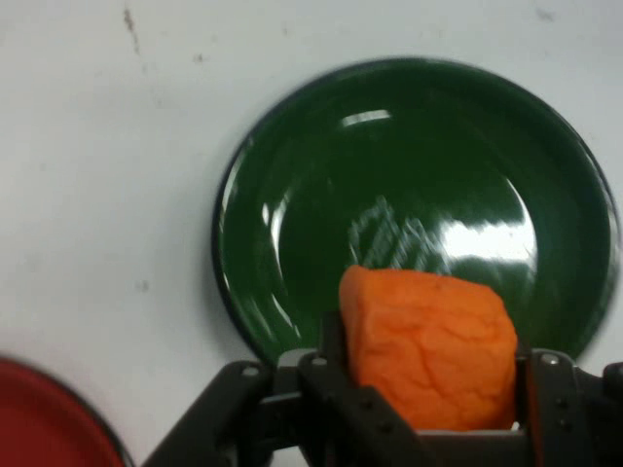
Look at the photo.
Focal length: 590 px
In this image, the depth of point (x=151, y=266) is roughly 35.5cm.
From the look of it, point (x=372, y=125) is 37.4cm from the camera.
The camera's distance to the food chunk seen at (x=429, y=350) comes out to 13.4cm.
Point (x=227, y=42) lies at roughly 40.5cm from the camera.
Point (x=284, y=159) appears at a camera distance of 36.3cm.
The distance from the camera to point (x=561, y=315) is 32.9cm.
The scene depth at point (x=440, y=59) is 36.3cm.
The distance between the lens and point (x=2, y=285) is 35.2cm.
